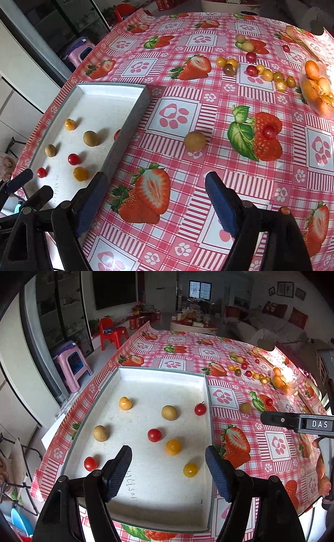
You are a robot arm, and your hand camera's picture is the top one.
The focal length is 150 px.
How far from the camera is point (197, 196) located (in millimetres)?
166

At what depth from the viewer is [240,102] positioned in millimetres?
207

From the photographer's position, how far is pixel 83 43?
1.037 metres

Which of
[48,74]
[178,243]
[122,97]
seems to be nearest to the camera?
[178,243]

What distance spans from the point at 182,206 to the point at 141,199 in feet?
0.175

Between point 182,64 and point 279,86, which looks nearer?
point 279,86

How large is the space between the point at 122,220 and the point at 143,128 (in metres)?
0.142

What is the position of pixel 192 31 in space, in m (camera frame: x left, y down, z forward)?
(-0.080, -0.307, 0.357)

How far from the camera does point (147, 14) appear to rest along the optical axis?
0.490 meters

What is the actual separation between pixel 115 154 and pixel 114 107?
0.113m

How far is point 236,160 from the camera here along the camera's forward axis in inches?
6.80

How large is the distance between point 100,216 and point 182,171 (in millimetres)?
137

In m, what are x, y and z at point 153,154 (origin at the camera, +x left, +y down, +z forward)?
(0.019, 0.026, 0.206)

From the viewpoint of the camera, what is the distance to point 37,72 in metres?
0.783

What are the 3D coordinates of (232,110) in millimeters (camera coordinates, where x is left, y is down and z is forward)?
(-99, -36, 206)

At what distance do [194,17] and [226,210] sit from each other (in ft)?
1.923

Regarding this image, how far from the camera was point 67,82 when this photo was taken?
0.302 m

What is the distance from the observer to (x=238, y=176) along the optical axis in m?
0.163

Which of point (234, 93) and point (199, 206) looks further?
point (234, 93)

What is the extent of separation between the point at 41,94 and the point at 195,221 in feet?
4.595

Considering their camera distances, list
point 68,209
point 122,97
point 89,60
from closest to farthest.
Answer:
point 68,209
point 122,97
point 89,60

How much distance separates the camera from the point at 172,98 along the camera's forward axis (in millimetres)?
243

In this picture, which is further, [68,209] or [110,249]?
[110,249]
